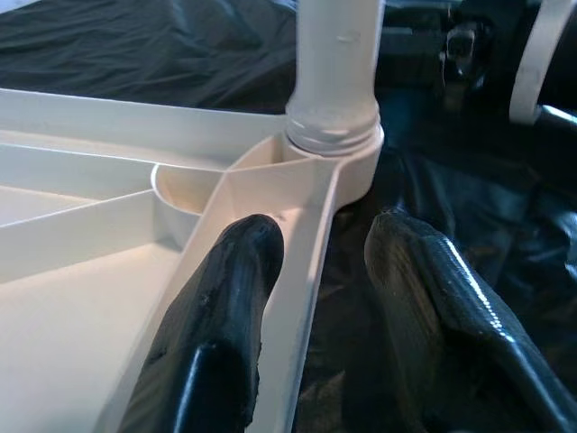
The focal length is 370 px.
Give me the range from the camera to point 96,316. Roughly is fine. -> approx. 16 centimeters
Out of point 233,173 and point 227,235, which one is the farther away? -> point 233,173
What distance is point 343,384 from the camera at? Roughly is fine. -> approx. 15 centimeters
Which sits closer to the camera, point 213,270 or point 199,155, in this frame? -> point 213,270
